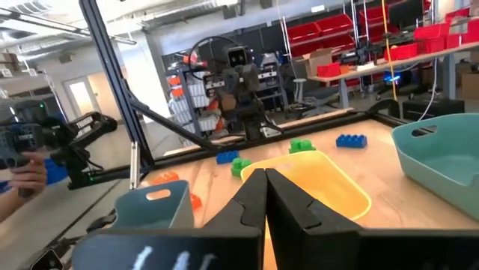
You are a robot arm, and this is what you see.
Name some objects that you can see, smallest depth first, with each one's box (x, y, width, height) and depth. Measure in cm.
yellow plastic bin: [241, 151, 130, 69], 41.9 cm
teal plastic bin: [392, 113, 87, 107], 42.1 cm
teal plastic bin: [111, 180, 83, 49], 43.0 cm
green toy block: [231, 158, 21, 20], 57.0 cm
blue toy block: [336, 134, 31, 14], 58.4 cm
green toy block: [289, 139, 27, 15], 59.9 cm
blue toy block: [216, 151, 24, 13], 68.3 cm
red storage bin: [413, 23, 37, 17], 229.7 cm
red storage bin: [445, 34, 15, 15], 232.2 cm
red storage bin: [384, 43, 34, 18], 240.9 cm
red storage bin: [317, 62, 24, 15], 247.2 cm
cardboard box: [294, 48, 39, 29], 277.1 cm
cardboard box: [461, 73, 18, 26], 294.8 cm
red storage bin: [445, 8, 25, 14], 308.7 cm
red storage bin: [315, 14, 38, 22], 395.1 cm
red storage bin: [287, 22, 34, 22], 399.9 cm
red storage bin: [320, 34, 35, 17], 400.4 cm
red storage bin: [359, 5, 29, 23], 401.6 cm
red storage bin: [291, 41, 32, 16], 404.3 cm

